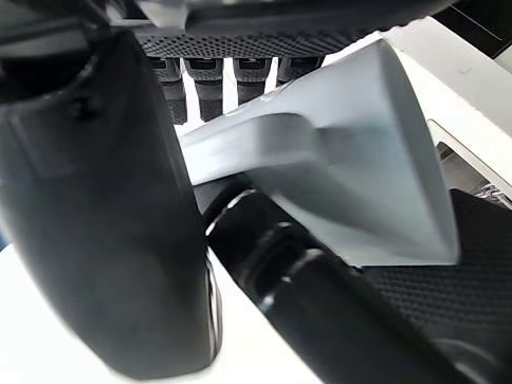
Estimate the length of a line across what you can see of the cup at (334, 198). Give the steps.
Physical size ~ 6.0 cm
Endpoints: (279, 88), (368, 266)
Apparent size = sqrt((368 - 279)**2 + (266 - 88)**2) = 199 px
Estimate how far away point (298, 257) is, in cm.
6.8
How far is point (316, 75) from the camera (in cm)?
8.9
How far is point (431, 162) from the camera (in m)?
0.082
